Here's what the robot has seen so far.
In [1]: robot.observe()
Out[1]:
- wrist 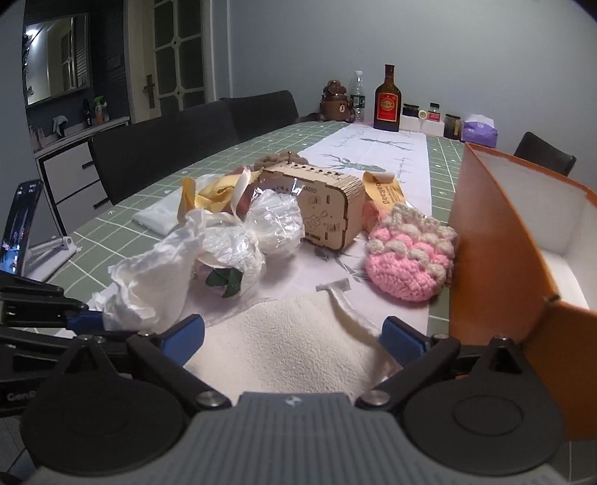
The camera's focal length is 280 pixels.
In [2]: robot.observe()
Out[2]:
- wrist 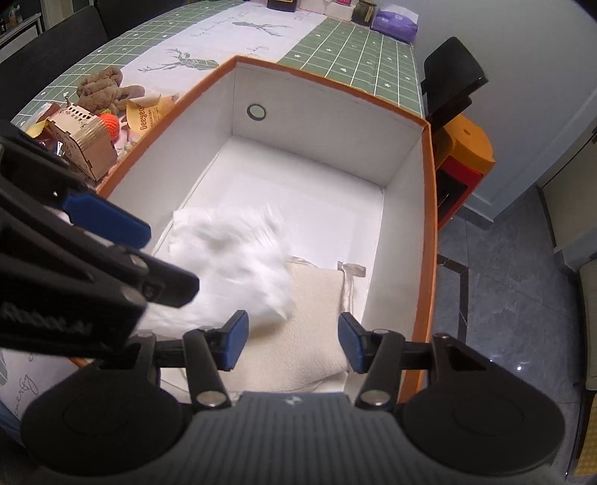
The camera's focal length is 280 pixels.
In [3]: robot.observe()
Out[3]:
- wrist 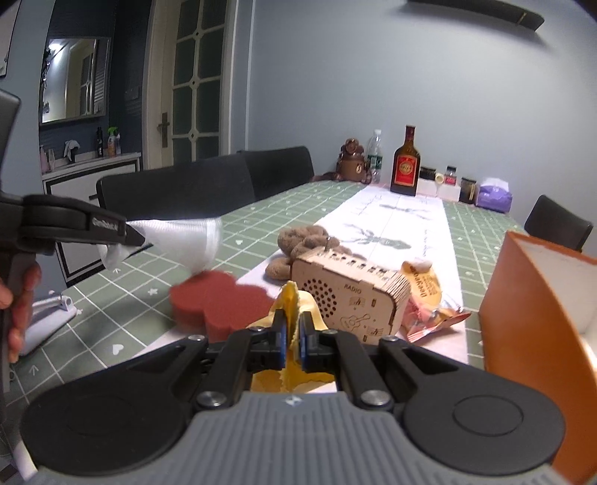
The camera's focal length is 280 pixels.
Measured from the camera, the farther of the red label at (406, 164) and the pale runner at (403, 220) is the red label.
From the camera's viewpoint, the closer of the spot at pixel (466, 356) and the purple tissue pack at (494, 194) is the spot at pixel (466, 356).
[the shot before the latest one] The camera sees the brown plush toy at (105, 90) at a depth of 27.1 cm.
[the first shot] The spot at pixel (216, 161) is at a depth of 56.3 cm.
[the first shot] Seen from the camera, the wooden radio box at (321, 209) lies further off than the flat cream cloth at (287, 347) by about 11.5 cm.
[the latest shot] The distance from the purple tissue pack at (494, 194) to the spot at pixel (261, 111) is 107.3 cm.
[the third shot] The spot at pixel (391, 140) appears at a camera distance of 100.6 cm.
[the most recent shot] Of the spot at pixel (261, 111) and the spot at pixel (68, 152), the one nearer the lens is the spot at pixel (261, 111).
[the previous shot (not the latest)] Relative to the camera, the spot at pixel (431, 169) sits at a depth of 20.2 cm.
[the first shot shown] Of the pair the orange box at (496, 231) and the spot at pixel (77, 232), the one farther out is the spot at pixel (77, 232).
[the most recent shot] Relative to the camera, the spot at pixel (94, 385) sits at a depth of 5.1 cm.
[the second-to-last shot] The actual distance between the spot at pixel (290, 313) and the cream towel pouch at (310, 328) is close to 2.0 cm.
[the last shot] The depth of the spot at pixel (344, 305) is 24.5 cm.
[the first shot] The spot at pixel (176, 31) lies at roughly 118.7 cm from the camera.
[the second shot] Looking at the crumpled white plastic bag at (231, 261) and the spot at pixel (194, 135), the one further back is the spot at pixel (194, 135).
